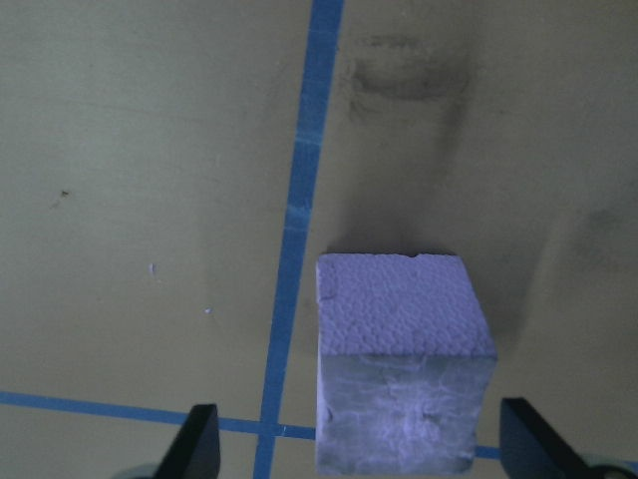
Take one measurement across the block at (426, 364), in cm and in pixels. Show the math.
Actual size: about 5.4 cm
Opposite edges: (319, 364), (494, 364)
Size in pixels = 494 - 319 = 175 px
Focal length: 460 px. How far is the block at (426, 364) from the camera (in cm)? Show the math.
Depth = focal length * actual size / size in pixels = 460 * 5.4 / 175 = 14.2 cm
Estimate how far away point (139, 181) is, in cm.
17.7
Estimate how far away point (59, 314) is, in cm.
21.3
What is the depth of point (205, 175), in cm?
17.5
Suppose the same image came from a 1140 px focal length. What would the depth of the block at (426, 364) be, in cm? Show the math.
Depth = focal length * actual size / size in pixels = 1140 * 5.4 / 175 = 35.2 cm
